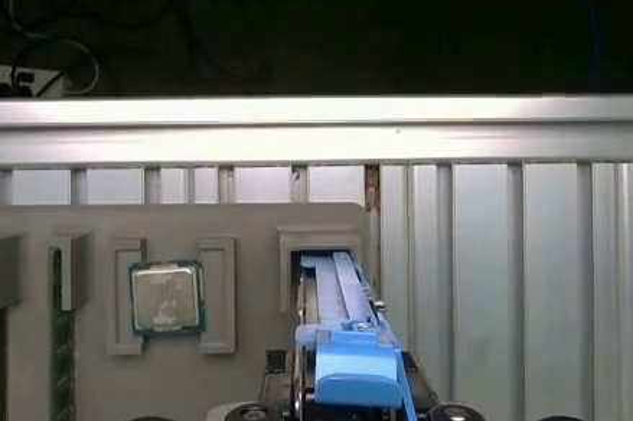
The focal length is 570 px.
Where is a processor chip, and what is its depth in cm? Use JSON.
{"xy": [165, 287], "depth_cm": 28.8}
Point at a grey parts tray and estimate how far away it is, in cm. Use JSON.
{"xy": [72, 369], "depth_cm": 29.5}
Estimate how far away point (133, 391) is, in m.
0.299
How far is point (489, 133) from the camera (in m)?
0.317
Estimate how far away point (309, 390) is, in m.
0.129
